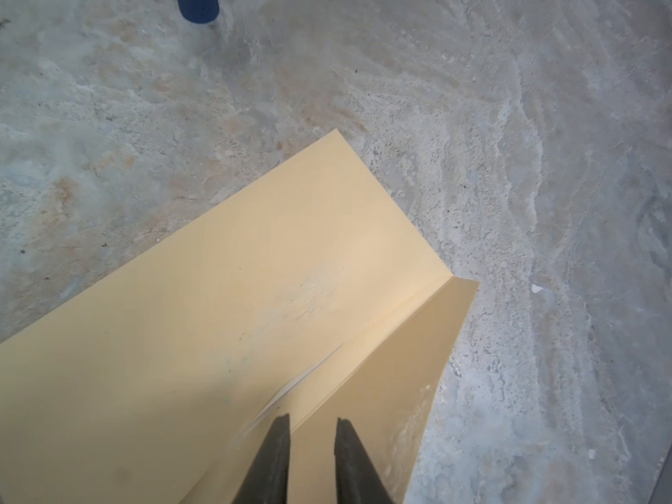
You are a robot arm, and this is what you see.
1. Please tell me the depth of the envelope at [183, 327] as seen from the camera.
(A) 8 inches
(B) 5 inches
(C) 13 inches
(B)
2. Please tell me the depth of the point at [291, 26] as seen from the camera.
(A) 2 inches
(B) 8 inches
(C) 4 inches
(D) 16 inches
(B)
3. Please tell me the depth of the point at [350, 160] as seen from the camera.
(A) 7 inches
(B) 13 inches
(A)
4. Please tell me the depth of the point at [623, 73] as seen from the camera.
(A) 2 inches
(B) 10 inches
(C) 5 inches
(D) 21 inches
(B)
5. Please tell me the depth of the point at [170, 261] as seen from the camera.
(A) 9 inches
(B) 3 inches
(C) 5 inches
(C)
6. Please tell me the depth of the point at [117, 116] as seen from the camera.
(A) 6 inches
(B) 9 inches
(A)
7. How far is the envelope at [183, 327] to the point at [533, 289]?
(A) 14 inches
(B) 8 inches
(B)
